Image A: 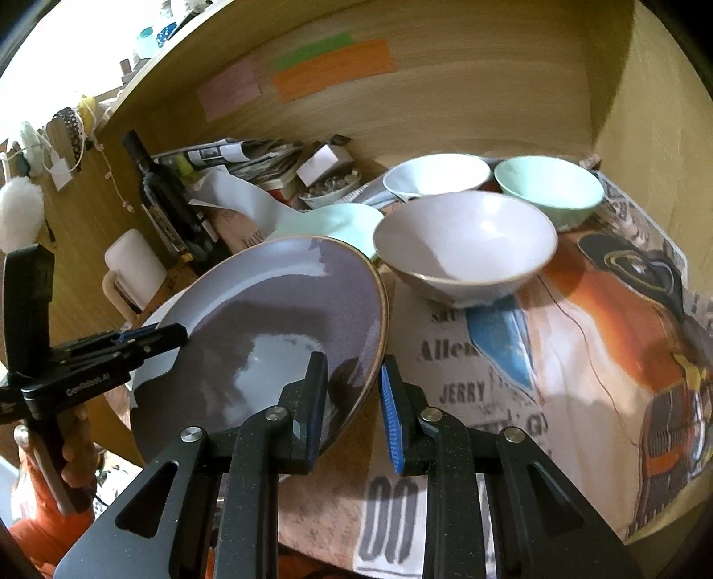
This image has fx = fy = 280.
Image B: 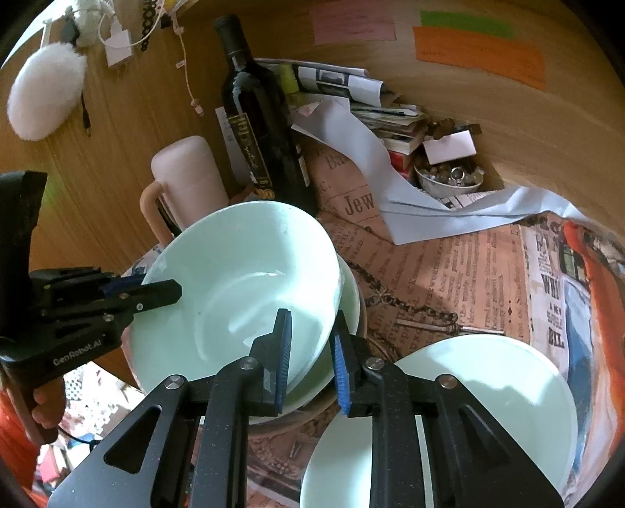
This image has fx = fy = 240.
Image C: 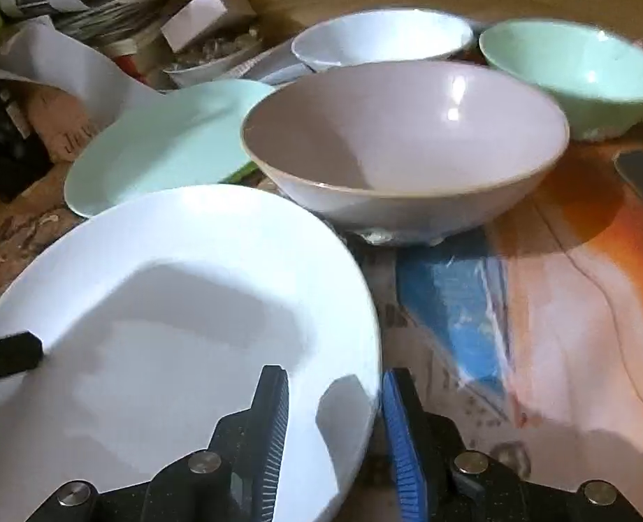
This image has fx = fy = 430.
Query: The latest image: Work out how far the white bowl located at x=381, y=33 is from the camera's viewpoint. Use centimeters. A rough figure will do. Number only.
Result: 35
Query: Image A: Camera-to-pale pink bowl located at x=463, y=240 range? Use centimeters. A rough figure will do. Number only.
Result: 26
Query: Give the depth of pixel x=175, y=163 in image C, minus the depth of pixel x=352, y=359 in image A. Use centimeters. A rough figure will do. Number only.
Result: 18
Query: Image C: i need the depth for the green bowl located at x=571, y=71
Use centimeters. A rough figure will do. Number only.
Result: 29
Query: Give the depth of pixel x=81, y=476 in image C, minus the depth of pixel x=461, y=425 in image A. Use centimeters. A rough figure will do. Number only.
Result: 7
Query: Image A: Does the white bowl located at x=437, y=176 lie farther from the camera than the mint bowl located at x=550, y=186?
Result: Yep
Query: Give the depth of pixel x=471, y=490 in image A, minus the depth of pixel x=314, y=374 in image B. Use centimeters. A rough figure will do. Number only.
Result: -6
